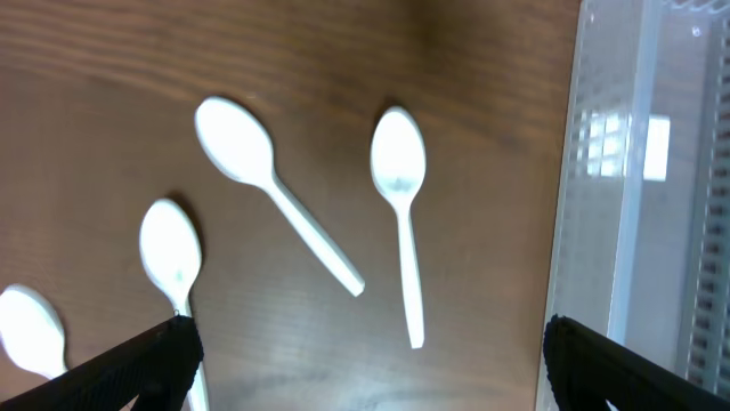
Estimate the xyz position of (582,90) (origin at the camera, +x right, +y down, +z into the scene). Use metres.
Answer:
(0.148, -0.080, 0.254)

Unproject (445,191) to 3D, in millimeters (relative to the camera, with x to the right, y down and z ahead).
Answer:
(56, -11, 271)

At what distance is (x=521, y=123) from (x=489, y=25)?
7.6 cm

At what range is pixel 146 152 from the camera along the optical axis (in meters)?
0.263

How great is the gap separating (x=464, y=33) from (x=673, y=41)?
15.5 centimetres

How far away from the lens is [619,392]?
68 mm

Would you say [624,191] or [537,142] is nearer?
[624,191]

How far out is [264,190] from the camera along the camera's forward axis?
266 millimetres

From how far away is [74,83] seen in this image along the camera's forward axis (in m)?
0.261

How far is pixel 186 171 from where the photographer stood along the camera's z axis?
26.4 centimetres

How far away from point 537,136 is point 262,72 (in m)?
0.207

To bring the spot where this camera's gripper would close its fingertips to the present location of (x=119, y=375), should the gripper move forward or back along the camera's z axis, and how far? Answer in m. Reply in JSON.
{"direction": "back", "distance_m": 0.028}

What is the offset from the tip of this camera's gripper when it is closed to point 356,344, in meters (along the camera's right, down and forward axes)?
(-0.007, 0.066, 0.174)

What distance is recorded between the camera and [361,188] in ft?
0.880

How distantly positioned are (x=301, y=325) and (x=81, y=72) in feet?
0.787

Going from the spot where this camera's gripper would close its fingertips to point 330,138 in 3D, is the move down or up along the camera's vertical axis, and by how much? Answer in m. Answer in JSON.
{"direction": "up", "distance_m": 0.082}

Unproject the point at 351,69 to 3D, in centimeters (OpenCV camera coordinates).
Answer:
(-1.2, -9.9, 26.8)

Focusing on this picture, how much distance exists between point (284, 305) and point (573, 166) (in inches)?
8.90

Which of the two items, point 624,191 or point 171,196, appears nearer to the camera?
point 624,191

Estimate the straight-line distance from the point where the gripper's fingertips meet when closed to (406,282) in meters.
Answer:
0.178

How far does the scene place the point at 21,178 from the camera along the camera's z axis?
0.852 feet

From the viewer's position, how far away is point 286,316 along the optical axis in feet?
0.876

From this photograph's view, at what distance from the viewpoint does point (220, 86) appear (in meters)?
0.265

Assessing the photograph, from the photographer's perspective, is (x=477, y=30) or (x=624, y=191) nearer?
(x=624, y=191)

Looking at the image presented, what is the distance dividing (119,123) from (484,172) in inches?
10.45
